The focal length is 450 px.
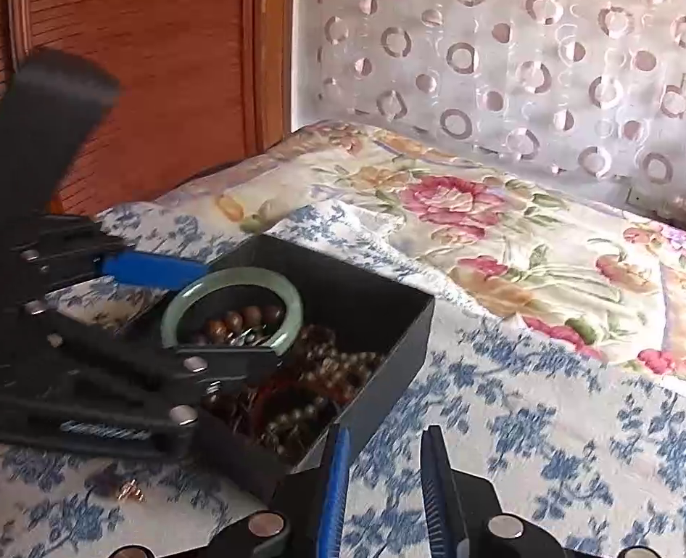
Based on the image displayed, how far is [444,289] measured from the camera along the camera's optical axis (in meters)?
0.774

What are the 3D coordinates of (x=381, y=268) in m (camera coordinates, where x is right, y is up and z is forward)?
(0.068, 0.018, 0.804)

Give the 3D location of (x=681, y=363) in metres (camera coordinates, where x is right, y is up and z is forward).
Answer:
(0.616, -0.139, 0.635)

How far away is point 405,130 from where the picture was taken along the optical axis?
2106mm

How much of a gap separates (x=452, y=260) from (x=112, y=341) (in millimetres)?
798

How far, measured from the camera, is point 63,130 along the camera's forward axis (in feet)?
0.289

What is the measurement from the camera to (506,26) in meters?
1.605

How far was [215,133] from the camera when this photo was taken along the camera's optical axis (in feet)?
4.024

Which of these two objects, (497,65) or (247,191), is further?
(497,65)

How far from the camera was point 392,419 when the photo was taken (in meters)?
0.239

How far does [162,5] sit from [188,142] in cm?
40.0

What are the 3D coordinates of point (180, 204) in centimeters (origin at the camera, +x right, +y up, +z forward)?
(-34.7, 16.3, 90.7)

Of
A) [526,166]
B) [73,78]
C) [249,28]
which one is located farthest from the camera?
[526,166]

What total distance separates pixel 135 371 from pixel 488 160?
2064mm

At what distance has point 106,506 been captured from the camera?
188mm

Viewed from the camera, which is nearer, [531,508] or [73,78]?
[73,78]

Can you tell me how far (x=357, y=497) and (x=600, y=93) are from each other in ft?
6.355

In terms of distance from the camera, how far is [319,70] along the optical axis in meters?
2.151

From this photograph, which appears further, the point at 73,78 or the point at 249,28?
the point at 249,28

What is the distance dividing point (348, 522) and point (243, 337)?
123mm

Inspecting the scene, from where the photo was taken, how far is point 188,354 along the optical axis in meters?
0.152

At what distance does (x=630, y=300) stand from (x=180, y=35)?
1235mm

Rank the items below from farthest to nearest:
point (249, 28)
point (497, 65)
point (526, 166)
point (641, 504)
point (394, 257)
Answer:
point (526, 166) → point (497, 65) → point (249, 28) → point (394, 257) → point (641, 504)
